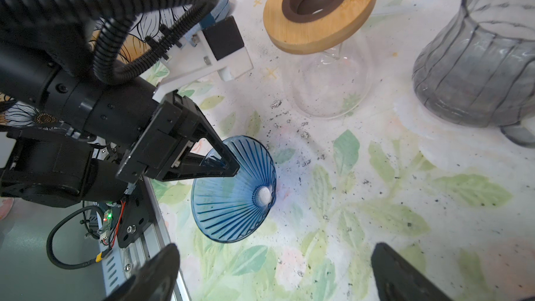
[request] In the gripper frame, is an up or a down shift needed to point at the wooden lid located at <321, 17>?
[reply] Up
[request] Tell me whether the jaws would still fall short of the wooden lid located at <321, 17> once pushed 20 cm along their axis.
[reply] No
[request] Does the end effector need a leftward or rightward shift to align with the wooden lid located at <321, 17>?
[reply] right
